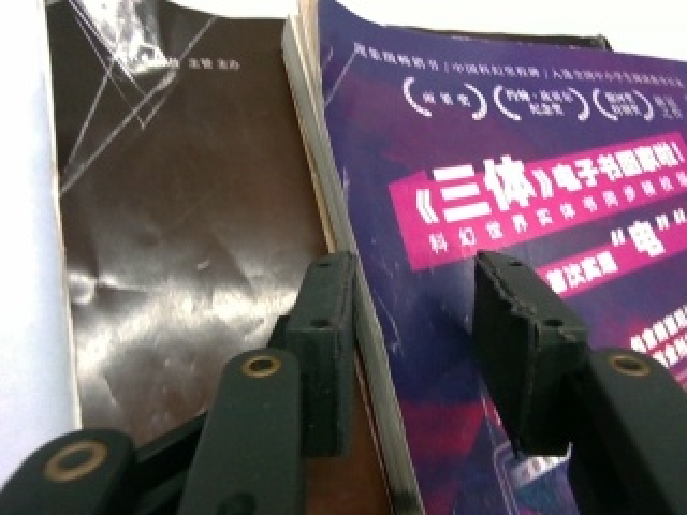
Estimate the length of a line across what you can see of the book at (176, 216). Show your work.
Actual size ≈ 5.6 cm
Opposite edges: (64, 227), (314, 203)
Apparent size = √((314 - 64)² + (227 - 203)²) = 251 px
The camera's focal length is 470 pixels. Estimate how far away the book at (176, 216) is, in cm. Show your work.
Distance = focal length × actual size / apparent size = 470 × 5.6 / 251 = 10.5 cm
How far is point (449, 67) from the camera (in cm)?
14.7
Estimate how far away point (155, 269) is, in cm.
10.4
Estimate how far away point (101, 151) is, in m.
0.109
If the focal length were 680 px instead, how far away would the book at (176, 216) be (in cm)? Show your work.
Distance = focal length × actual size / apparent size = 680 × 5.6 / 251 = 15.2 cm
